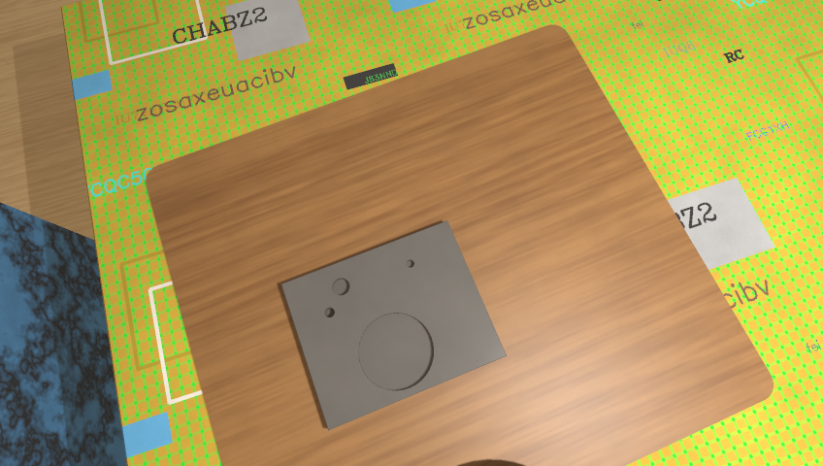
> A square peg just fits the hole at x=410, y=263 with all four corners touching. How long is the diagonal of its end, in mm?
~6 millimetres.
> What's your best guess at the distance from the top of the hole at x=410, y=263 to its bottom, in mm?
~5 millimetres.
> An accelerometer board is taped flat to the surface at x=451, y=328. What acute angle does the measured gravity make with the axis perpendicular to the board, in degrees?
~0 deg.
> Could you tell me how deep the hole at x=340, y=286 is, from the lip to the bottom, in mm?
~6 millimetres.
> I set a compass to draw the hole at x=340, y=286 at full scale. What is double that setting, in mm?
~13 millimetres.
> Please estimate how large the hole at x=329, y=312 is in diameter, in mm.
~7 millimetres.
